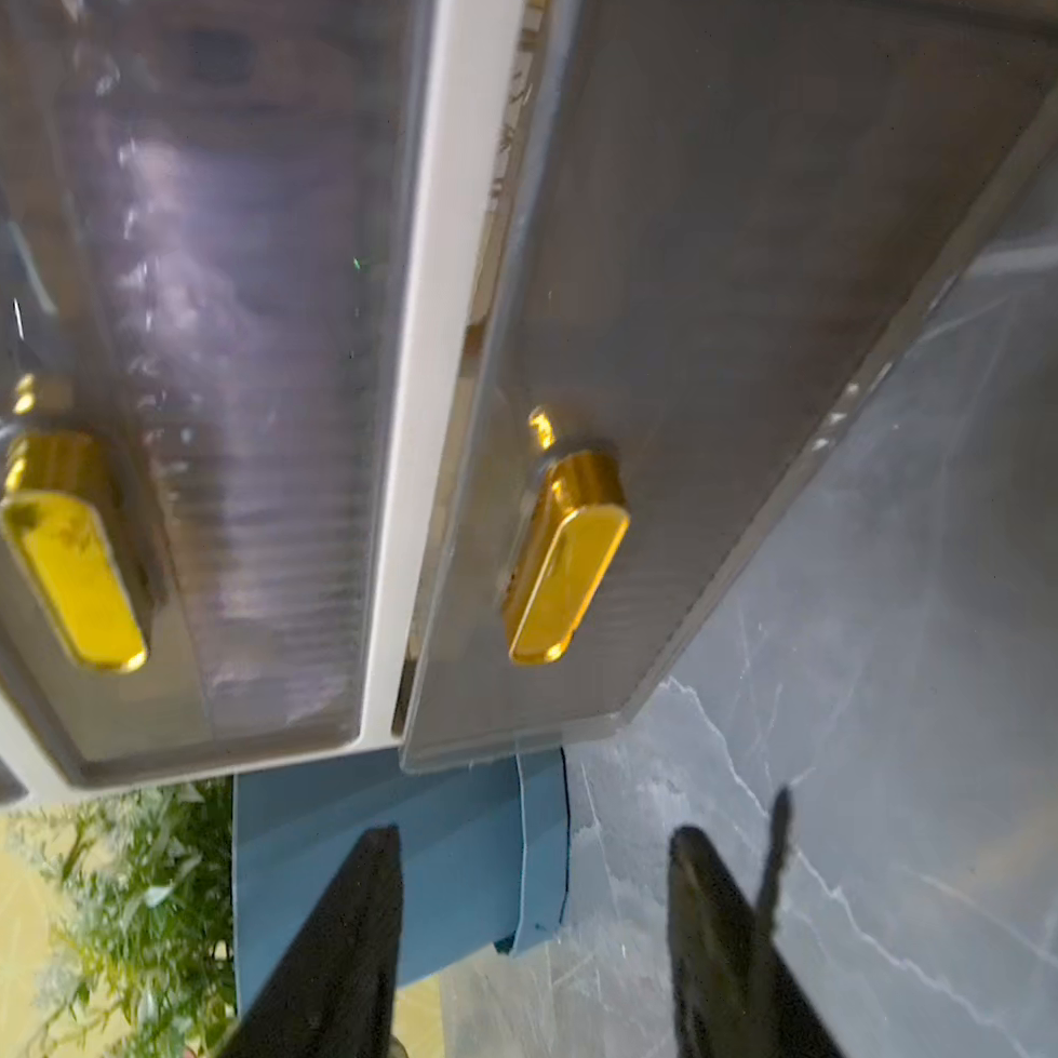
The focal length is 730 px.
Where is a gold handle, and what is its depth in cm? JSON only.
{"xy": [55, 484], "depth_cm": 9.6}
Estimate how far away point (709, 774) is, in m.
0.191
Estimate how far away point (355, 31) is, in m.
0.070
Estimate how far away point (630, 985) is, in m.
0.237
